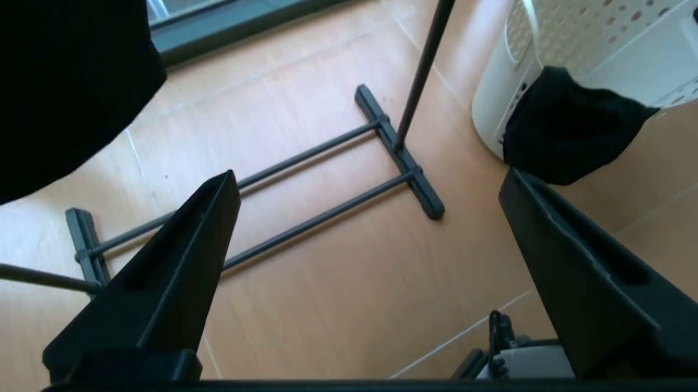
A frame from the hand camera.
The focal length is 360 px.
how far away is the surface at (393, 246) from the camera in this shot
Give it in cm. -> 82.7 centimetres
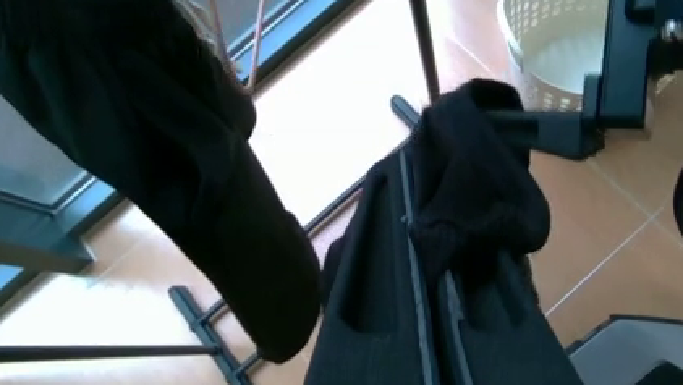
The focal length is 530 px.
how far away is the surface at (554, 0) from the camera in this shot
Give it in cm. -> 124.1 centimetres
